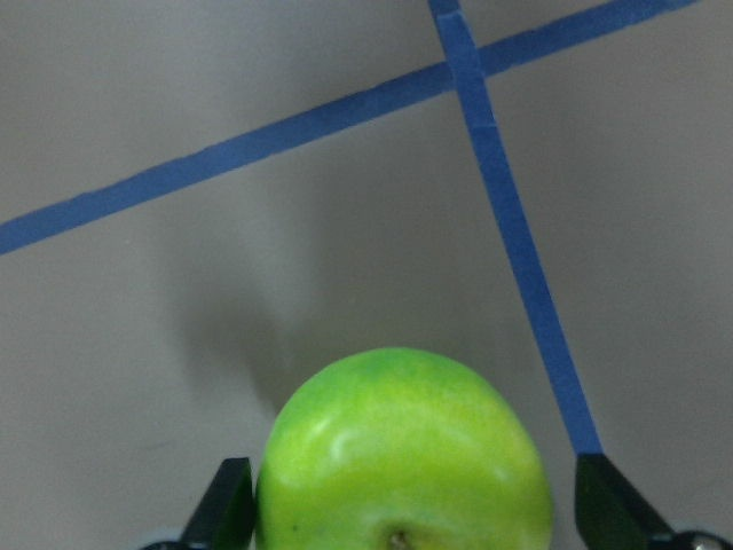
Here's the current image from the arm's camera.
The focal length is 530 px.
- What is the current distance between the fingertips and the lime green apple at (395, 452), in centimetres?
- Roughly 2.8 centimetres.
